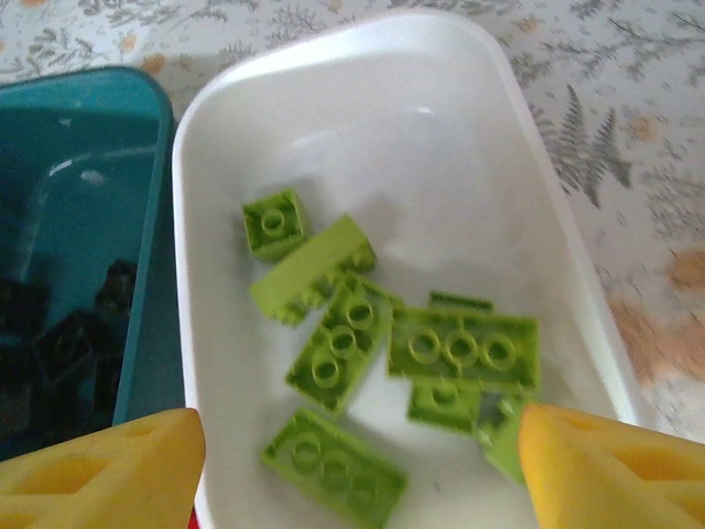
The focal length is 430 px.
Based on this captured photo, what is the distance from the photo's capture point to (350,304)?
212 millimetres

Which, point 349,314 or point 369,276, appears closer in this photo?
point 349,314

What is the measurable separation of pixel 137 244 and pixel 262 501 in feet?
0.587

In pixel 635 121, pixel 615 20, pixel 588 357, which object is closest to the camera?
pixel 588 357

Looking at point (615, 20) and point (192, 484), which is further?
point (615, 20)

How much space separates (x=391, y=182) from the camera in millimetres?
251

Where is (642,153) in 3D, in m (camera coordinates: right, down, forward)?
(0.154, -0.059, 0.229)

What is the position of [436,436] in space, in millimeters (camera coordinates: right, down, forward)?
(39, 83, 207)

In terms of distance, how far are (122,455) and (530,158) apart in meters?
0.171

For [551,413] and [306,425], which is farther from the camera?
[306,425]

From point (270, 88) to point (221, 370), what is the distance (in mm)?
148

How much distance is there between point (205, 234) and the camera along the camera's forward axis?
211mm

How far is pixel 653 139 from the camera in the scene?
0.230 m

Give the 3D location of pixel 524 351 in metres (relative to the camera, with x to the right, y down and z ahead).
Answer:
(0.071, 0.037, 0.180)

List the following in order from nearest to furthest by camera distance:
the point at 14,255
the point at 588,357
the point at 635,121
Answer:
1. the point at 588,357
2. the point at 635,121
3. the point at 14,255

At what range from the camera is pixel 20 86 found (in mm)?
252

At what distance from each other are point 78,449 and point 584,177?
0.809ft

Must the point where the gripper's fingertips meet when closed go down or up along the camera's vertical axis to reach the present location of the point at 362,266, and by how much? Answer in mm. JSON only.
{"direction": "up", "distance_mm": 35}

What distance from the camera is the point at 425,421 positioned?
19.7 centimetres

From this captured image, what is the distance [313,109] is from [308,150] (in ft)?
0.085

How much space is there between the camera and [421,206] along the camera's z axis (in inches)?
9.57

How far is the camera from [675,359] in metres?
0.197

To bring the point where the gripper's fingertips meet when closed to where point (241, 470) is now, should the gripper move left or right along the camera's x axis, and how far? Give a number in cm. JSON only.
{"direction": "left", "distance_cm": 5.0}

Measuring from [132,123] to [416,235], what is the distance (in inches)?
7.63

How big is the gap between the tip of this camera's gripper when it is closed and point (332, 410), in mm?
115

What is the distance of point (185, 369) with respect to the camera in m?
0.177

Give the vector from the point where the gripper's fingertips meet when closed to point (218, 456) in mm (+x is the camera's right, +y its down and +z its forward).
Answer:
(-57, 42, 79)
